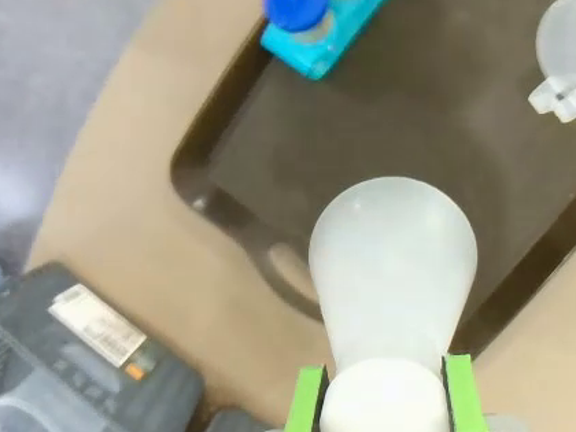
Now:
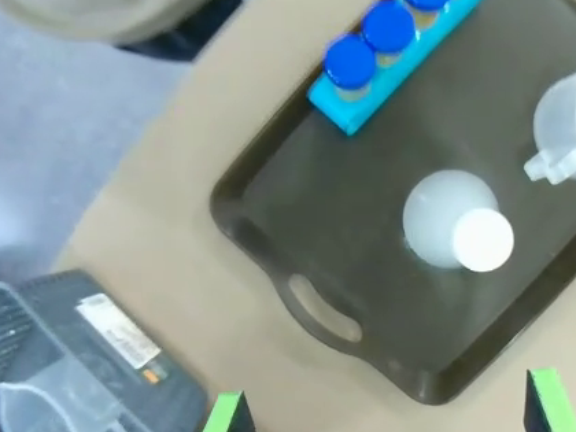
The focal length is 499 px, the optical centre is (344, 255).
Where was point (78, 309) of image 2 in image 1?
[52, 309]
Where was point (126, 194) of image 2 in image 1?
[86, 176]
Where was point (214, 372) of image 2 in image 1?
[206, 355]
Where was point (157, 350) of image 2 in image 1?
[141, 338]
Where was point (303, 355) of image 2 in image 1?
[297, 330]
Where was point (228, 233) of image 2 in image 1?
[194, 206]
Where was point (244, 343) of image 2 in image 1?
[233, 322]
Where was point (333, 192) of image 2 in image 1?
[308, 148]
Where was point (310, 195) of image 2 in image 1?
[282, 154]
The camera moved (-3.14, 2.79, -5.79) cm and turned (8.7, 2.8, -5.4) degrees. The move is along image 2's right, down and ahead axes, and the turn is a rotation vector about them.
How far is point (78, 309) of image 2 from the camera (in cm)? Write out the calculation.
In image 1: (52, 309)
Lens distortion: too large to triangulate
Estimated depth ≈ 41.1 cm
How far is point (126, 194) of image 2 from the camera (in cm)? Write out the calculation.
In image 1: (86, 176)
Lens distortion: too large to triangulate
Estimated depth ≈ 45.3 cm
